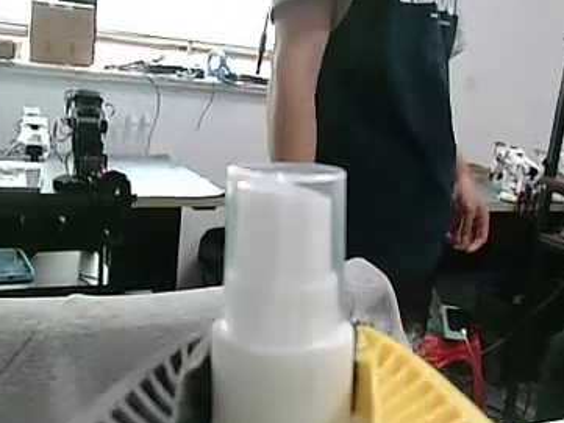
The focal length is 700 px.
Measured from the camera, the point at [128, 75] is 2.00 m away.
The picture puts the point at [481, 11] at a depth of 2.53 m.
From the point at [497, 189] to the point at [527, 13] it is 0.85 m.
